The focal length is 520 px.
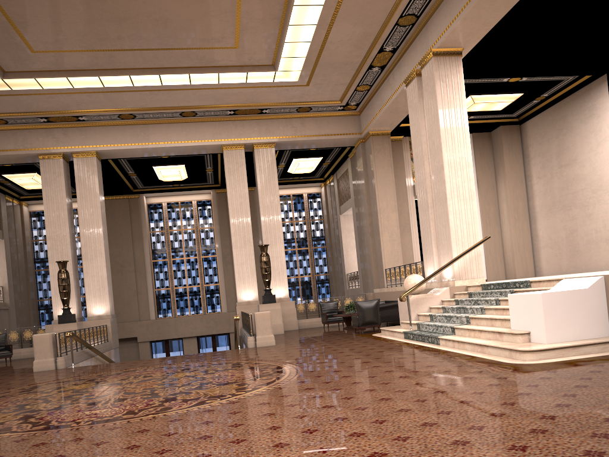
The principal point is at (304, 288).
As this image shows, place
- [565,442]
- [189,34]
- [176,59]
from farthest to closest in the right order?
[176,59]
[189,34]
[565,442]

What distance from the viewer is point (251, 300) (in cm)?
1749

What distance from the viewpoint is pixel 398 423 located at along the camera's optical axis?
162 inches

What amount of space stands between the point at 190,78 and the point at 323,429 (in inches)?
501

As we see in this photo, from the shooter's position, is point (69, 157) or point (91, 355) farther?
point (69, 157)

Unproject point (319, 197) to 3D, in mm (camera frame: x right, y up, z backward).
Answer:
(708, 4413, -25470)

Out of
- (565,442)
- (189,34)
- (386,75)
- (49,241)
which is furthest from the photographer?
(49,241)

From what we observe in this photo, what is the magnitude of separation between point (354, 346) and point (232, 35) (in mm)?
7969

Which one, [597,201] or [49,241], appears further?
[49,241]

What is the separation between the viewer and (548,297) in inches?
268

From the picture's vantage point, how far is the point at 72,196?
22.9m

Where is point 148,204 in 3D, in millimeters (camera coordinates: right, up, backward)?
(-7189, 3894, -24219)

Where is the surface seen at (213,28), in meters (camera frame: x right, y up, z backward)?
(-2.10, 6.01, -12.11)

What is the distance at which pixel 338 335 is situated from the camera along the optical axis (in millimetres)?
13192

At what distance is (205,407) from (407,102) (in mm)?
12293

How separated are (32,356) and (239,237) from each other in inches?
293

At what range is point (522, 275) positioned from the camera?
60.0ft

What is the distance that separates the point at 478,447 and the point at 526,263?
1647 cm

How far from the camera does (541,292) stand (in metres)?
7.03

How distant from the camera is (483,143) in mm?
18950

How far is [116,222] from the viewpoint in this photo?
76.6 feet

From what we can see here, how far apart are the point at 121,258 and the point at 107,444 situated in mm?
20235

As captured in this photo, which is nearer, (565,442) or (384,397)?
(565,442)
